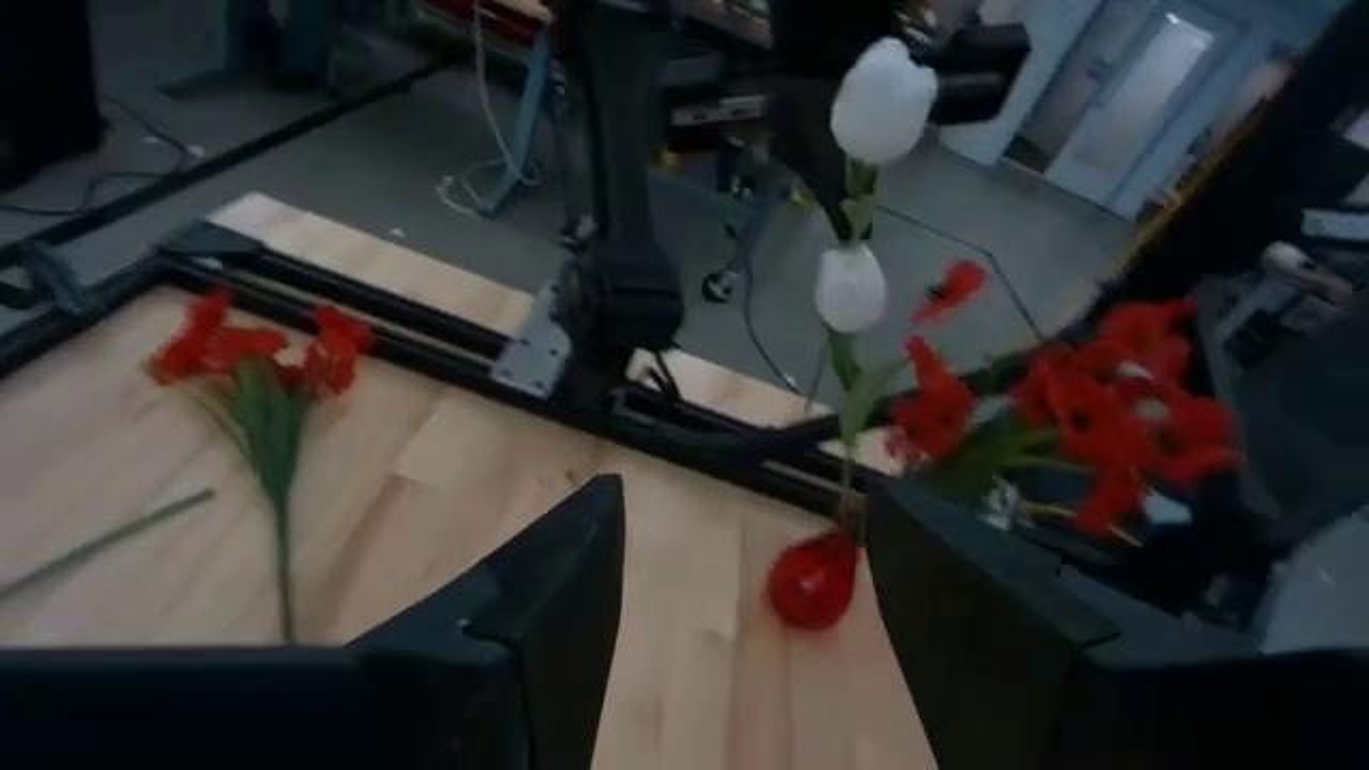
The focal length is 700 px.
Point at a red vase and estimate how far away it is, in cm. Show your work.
Position in the image: (809, 587)
Edges: (813, 537), (813, 629)
Size in the image = 629 − 537 = 92 px
Actual size ≈ 7.0 cm
Depth = focal length × actual size / size in the image = 700 × 7.0 / 92 = 53.3 cm
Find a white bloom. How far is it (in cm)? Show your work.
Position in the image: (882, 108)
Edges: (848, 73), (916, 137)
Size in the image = √((916 − 848)² + (137 − 73)²) = 93 px
Actual size ≈ 4.3 cm
Depth = focal length × actual size / size in the image = 700 × 4.3 / 93 = 32.4 cm
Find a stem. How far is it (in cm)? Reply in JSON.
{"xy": [174, 510], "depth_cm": 42.9}
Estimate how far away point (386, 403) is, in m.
0.563
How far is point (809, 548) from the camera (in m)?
0.535
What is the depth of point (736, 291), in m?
2.831
